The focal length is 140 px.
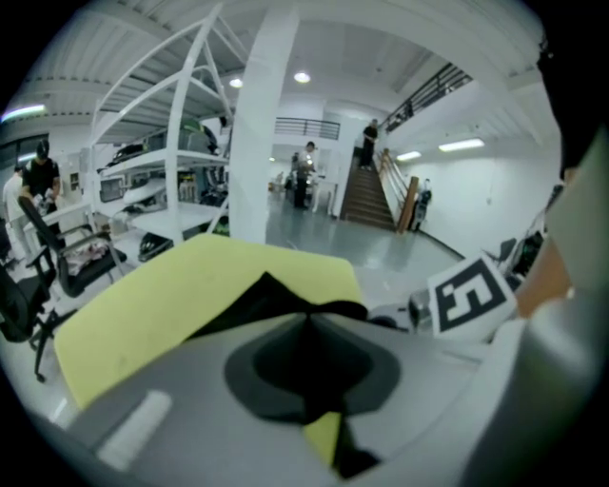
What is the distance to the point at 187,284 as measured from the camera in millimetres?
288

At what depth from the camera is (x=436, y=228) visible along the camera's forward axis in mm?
3010

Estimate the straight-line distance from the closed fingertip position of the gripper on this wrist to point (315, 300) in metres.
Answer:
0.235

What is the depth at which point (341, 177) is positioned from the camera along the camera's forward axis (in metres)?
2.723

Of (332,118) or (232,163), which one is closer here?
(232,163)

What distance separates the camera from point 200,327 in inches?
8.20

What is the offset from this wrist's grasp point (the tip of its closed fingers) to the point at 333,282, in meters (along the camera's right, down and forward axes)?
(0.070, 0.056, 0.293)

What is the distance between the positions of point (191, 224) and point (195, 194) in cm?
341.6

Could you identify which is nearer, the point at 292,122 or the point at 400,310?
the point at 400,310

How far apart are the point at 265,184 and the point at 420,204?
12.461 ft

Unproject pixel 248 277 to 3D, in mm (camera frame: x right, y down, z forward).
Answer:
(-154, 88, 364)

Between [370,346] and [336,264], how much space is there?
1.421ft

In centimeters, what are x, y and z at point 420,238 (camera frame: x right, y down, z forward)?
(267.8, -14.5, 286.6)

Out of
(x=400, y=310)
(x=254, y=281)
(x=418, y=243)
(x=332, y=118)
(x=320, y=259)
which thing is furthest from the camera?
(x=332, y=118)

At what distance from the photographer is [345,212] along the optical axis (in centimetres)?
285.5

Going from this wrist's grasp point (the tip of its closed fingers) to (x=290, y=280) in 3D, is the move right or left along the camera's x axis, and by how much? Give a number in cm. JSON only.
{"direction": "left", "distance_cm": 5.1}

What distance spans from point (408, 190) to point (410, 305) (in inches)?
132.03

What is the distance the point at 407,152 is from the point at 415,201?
1.867 metres

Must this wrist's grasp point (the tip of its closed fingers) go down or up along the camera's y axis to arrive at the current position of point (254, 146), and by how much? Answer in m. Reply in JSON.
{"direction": "up", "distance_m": 0.731}

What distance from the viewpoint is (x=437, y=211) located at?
297.9 centimetres

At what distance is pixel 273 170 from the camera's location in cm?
586.9

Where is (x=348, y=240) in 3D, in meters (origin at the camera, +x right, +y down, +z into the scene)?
(0.618, -0.062, 2.041)

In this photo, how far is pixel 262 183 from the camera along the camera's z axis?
1.021 meters

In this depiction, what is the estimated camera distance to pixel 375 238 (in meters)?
2.290

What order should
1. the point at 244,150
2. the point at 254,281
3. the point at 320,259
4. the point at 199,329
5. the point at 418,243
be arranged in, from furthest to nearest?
the point at 418,243, the point at 244,150, the point at 320,259, the point at 254,281, the point at 199,329

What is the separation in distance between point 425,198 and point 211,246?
4.304 metres

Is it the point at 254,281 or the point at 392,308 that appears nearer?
the point at 392,308
